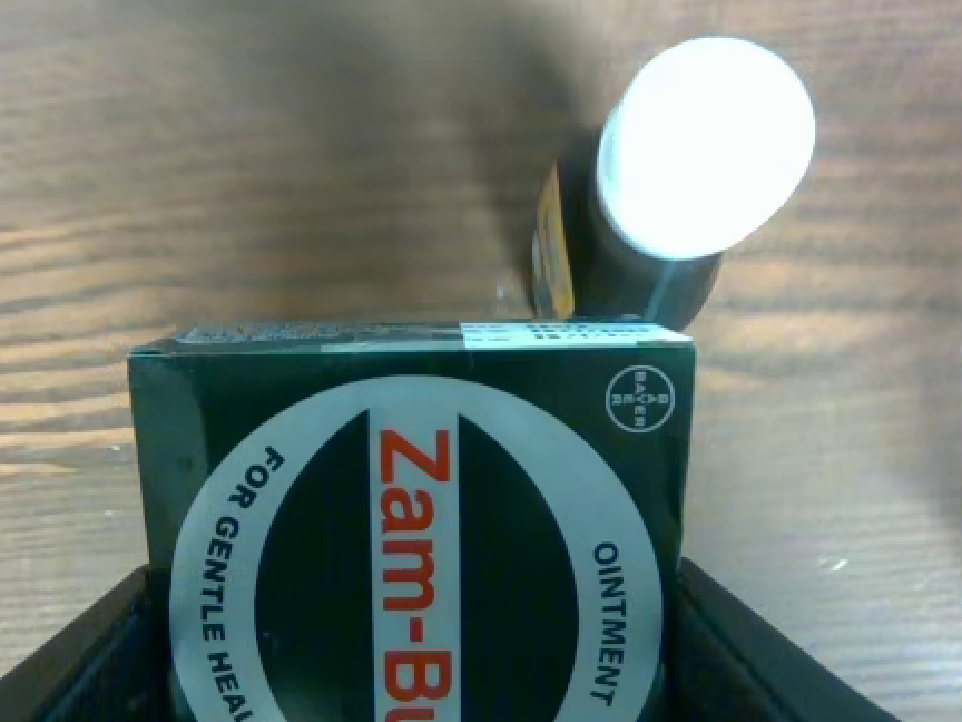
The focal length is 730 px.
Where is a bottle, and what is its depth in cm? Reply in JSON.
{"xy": [664, 188], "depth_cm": 11.2}
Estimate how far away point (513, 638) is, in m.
0.078
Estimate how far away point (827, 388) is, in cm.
21.2
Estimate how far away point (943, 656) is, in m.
0.201
